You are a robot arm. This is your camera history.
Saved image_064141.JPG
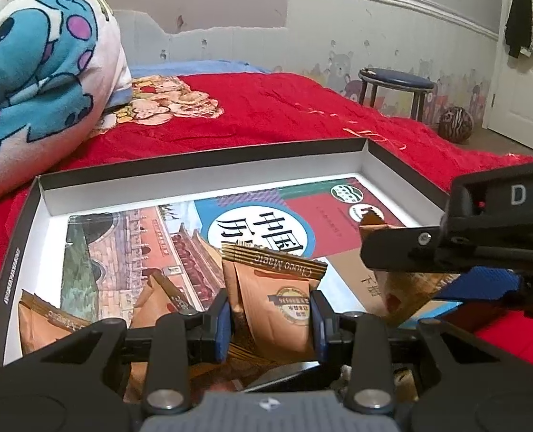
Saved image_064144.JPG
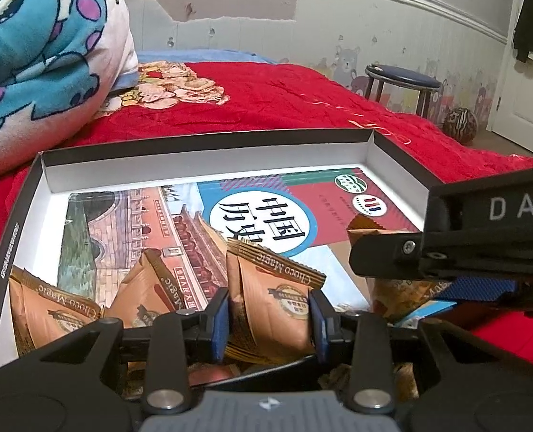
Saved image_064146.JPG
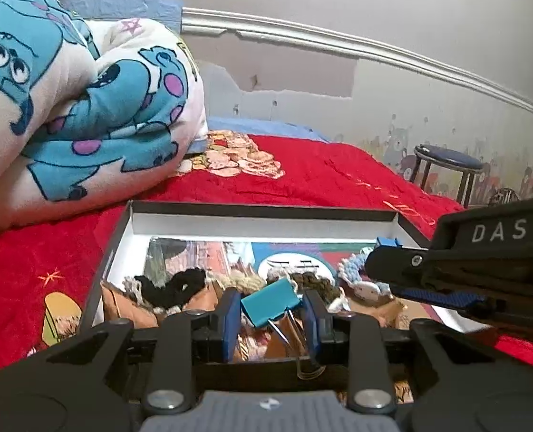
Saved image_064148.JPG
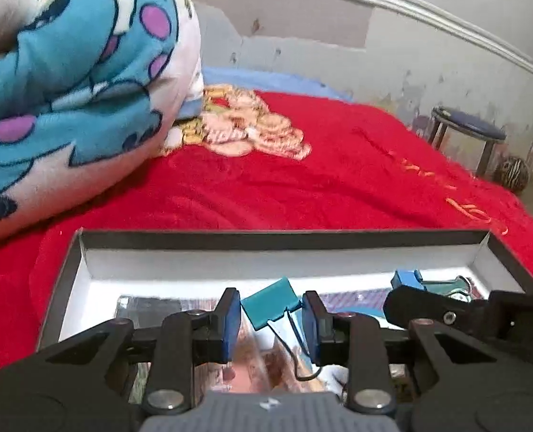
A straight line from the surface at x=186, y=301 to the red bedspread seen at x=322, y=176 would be 21.9 cm long.
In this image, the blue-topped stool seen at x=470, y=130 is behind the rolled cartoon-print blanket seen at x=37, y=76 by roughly 82.4 cm.
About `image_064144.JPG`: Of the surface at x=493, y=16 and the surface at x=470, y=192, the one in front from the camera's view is the surface at x=470, y=192.
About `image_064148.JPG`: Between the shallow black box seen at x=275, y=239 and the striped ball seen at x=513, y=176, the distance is 215.4 cm.
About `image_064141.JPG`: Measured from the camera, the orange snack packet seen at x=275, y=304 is 12.8 cm away.
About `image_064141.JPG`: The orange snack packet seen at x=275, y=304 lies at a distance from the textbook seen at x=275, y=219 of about 15.3 cm.
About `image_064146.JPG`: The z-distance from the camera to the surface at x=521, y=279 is 7.9 cm.
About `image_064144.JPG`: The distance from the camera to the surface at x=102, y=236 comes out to 22.4 cm.
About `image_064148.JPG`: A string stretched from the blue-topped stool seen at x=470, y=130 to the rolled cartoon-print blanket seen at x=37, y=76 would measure 120.1 cm.
